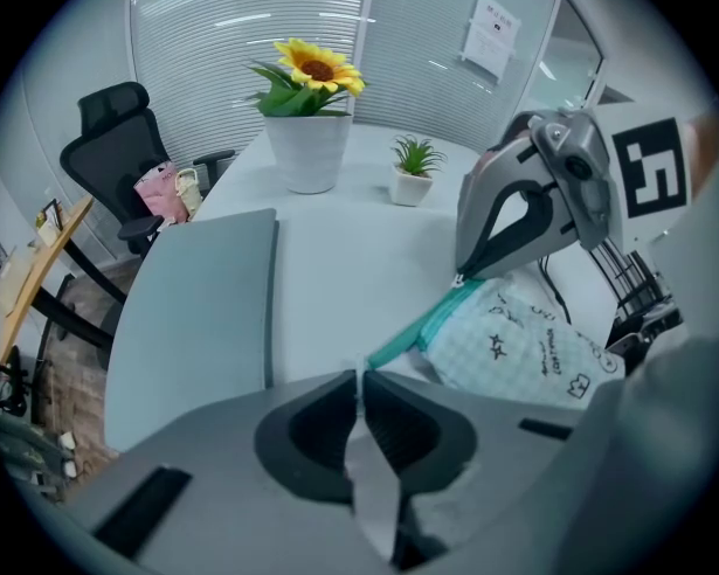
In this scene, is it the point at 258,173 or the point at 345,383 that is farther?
the point at 258,173

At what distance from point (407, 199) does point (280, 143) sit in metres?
0.168

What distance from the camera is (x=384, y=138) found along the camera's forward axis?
459 mm

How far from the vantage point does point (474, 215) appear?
0.360ft

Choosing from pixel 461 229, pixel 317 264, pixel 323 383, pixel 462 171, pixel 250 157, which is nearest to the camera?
pixel 323 383

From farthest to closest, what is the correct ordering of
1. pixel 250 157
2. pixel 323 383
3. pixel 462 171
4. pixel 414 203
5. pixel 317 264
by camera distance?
1. pixel 462 171
2. pixel 250 157
3. pixel 414 203
4. pixel 317 264
5. pixel 323 383

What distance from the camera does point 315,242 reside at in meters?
0.166

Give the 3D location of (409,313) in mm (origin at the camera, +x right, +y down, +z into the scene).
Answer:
(40, 21, 136)

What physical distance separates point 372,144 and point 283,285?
18.69 inches

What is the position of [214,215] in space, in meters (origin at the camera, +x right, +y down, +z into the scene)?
(-0.182, -0.090, 0.176)

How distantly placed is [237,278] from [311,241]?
7.7 centimetres

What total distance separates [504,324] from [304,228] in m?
0.196

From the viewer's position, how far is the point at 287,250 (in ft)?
0.514

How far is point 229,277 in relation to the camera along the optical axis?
0.117 metres

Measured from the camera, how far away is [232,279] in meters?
0.116

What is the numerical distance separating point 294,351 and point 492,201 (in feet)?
0.563

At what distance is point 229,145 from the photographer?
637mm

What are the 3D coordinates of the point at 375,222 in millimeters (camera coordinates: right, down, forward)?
(19, -75, 195)

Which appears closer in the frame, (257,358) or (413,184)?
(257,358)

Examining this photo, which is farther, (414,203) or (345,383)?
(414,203)

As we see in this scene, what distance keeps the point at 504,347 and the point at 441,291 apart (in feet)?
0.237

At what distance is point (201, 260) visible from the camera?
121mm

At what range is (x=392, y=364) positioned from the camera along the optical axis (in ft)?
0.369
